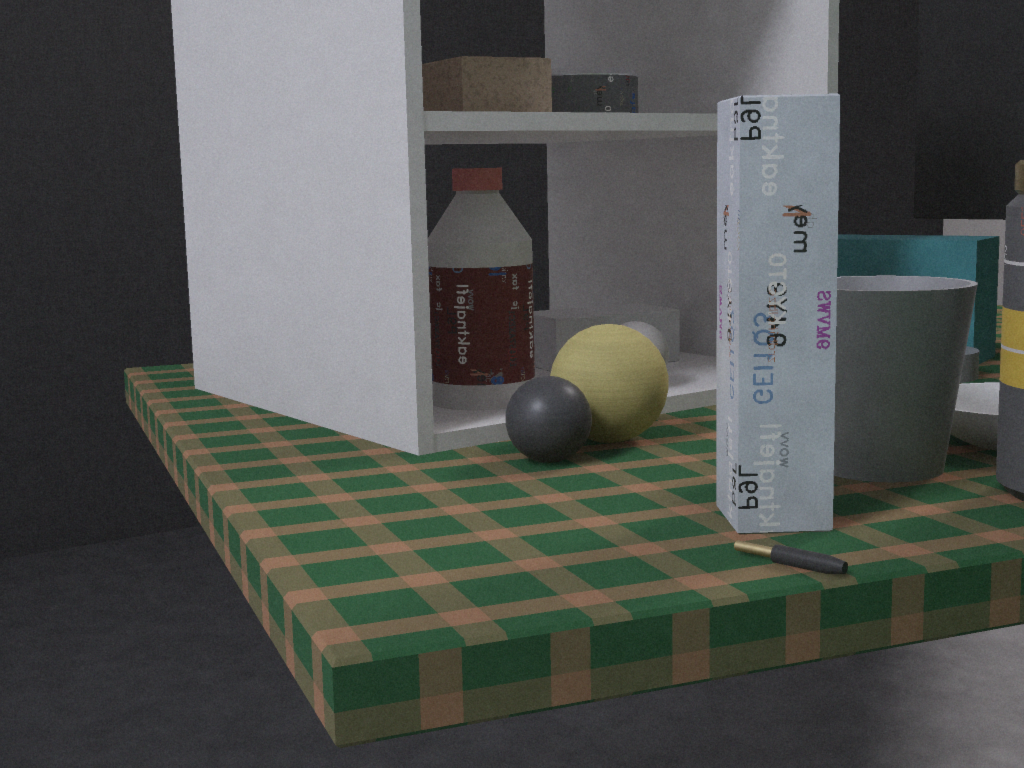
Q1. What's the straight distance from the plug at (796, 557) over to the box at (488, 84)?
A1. 37.5cm

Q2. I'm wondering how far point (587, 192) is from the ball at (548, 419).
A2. 45.2cm

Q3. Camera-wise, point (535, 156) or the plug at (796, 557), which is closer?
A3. the plug at (796, 557)

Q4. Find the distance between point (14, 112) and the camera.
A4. 288.8cm

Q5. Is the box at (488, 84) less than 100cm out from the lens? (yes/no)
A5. yes

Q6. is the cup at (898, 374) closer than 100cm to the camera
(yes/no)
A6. yes

